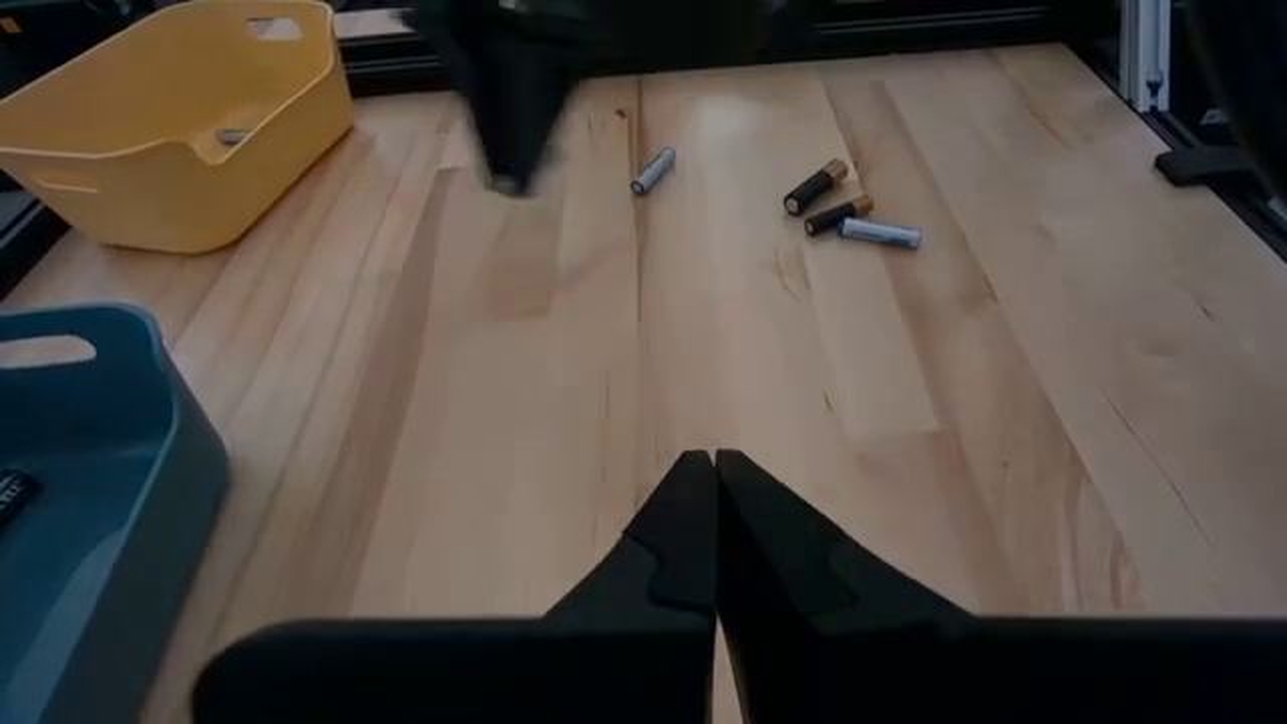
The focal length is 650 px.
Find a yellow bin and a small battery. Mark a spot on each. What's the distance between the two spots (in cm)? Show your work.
Yellow bin: at (186, 123), depth ≈ 48.6 cm
Small battery: at (887, 234), depth ≈ 35.6 cm
Difference across the image ≈ 49.3 cm
Depth difference = 48.6 − 35.6 = 13.0 cm
Distance = √(difference across the image² + depth difference²) = √(49.3² + 13.0²) = 51.0 cm
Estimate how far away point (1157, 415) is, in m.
0.278
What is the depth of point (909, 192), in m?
0.391
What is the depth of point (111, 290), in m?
0.388
